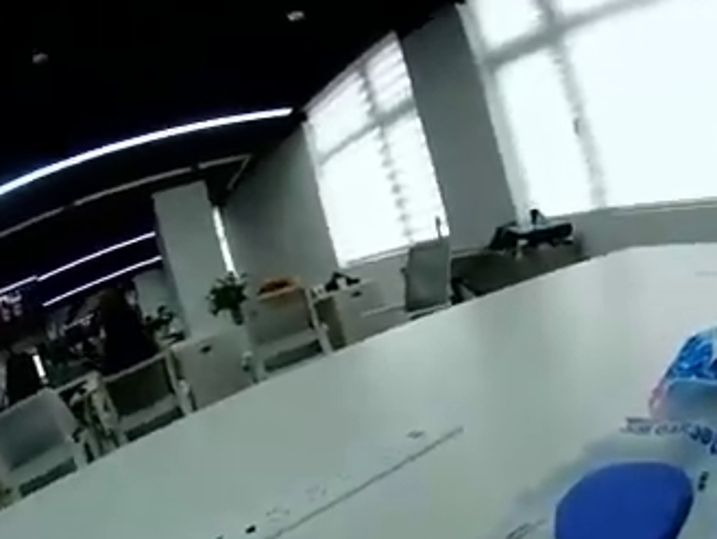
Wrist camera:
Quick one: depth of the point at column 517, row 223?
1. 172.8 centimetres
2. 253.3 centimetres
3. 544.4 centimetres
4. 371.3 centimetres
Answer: 2
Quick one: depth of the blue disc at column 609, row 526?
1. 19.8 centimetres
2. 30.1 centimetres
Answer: 1
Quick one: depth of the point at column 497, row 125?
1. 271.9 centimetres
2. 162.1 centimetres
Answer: 1
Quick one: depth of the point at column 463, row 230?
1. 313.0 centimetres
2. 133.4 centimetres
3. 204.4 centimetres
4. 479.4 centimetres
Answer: 1
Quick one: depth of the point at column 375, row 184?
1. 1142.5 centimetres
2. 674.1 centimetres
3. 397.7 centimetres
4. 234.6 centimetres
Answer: 3
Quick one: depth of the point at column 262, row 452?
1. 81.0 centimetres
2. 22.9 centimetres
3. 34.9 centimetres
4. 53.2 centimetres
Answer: 4
